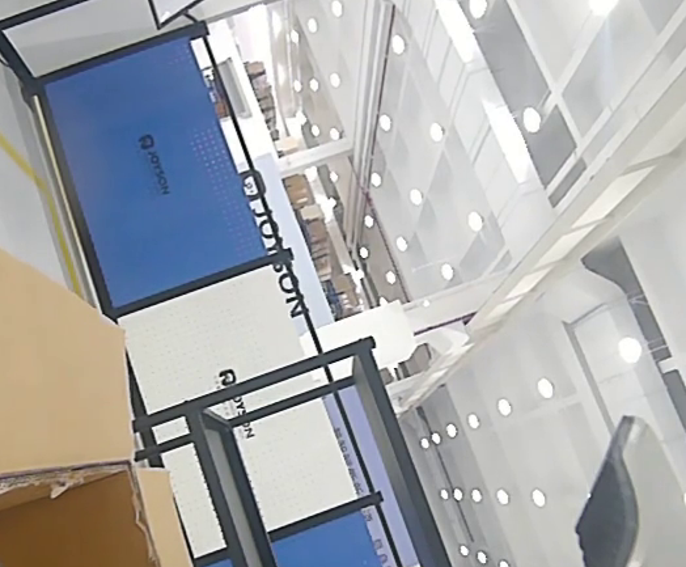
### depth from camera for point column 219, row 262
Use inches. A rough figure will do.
139

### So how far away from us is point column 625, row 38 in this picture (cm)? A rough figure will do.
482

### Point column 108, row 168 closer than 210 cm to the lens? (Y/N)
N

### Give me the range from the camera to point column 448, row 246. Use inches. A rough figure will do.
235

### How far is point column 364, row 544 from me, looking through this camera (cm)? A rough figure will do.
303

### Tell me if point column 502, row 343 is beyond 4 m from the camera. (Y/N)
Y

